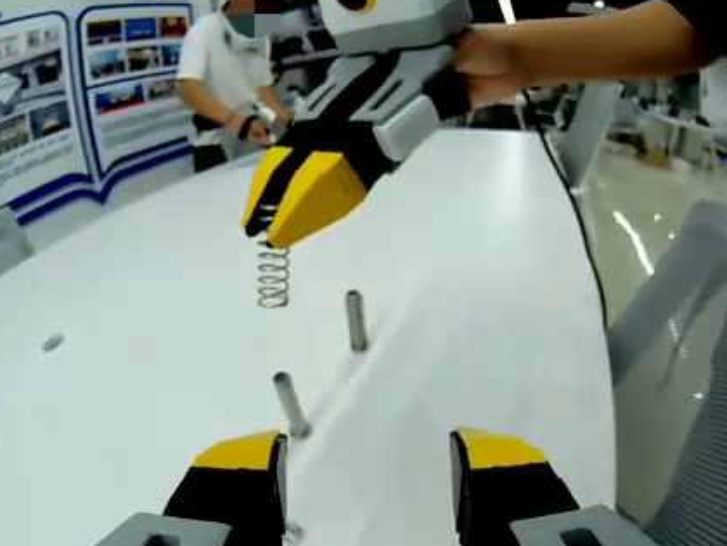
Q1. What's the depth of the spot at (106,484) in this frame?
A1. 19.4 centimetres.

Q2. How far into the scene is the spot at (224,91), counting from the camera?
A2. 117.6 centimetres.

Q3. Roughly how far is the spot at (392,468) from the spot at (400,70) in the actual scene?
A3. 23.9 centimetres.

